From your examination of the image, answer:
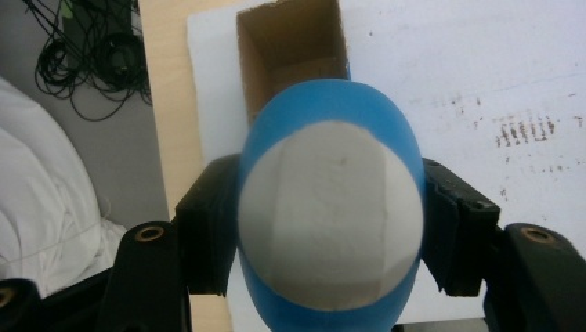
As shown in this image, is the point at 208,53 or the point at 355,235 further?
the point at 208,53

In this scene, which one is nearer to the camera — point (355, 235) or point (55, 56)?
point (355, 235)

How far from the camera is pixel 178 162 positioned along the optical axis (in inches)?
18.78

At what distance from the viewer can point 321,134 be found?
0.232 feet

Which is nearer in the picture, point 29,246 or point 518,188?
point 518,188

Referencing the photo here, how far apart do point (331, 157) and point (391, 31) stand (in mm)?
417

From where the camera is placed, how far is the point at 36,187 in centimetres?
113.1

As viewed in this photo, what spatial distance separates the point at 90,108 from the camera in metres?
1.167

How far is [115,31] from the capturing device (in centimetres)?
110.3

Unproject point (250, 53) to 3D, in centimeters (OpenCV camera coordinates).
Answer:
(-4.4, -12.1, 32.2)

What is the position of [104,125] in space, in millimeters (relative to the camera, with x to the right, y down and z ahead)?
(-730, -157, 1156)

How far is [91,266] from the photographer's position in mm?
1106

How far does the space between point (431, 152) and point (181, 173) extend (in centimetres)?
37.5

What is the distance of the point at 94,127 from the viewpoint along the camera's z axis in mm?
1164

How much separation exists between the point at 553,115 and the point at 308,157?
0.467 m

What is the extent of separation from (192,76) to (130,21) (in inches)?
33.25

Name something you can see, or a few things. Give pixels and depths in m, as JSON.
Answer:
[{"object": "blue box", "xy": [290, 42], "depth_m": 0.362}]

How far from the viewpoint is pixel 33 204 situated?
113.2cm
